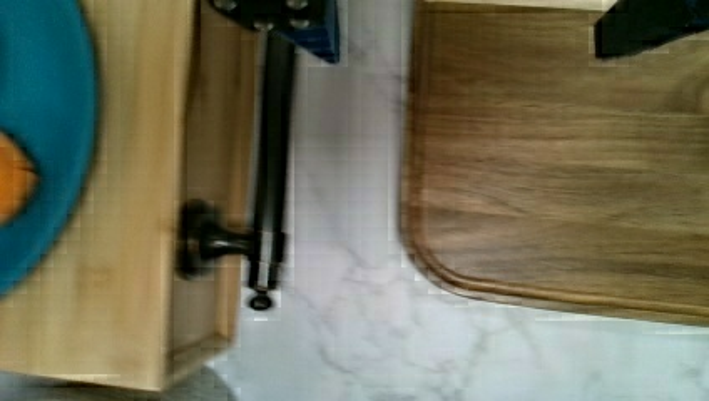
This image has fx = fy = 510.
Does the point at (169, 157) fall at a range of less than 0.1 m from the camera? no
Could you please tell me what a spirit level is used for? A spirit level is used to check whether a surface is perfectly horizontal or vertical.
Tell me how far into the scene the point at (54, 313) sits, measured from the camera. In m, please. approx. 0.284 m
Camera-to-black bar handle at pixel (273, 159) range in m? approx. 0.322 m
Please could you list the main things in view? Brown wooden board, light wooden box-like piece, dark bar handle, teal round item, orange object, marble-patterned surface, dark gripper parts
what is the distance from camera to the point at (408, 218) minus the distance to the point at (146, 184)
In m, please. approx. 0.099 m
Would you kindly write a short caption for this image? Gripper above a wooden board and drawer-like box
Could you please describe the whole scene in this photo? A slightly blurry view looks down on a pale, marble-patterned surface with a brown wooden board on the right. On the left is a light wooden piece with a dark bar handle, and on top of it sits a teal round item with something orange on it. Dark gripper parts show at the top edge.
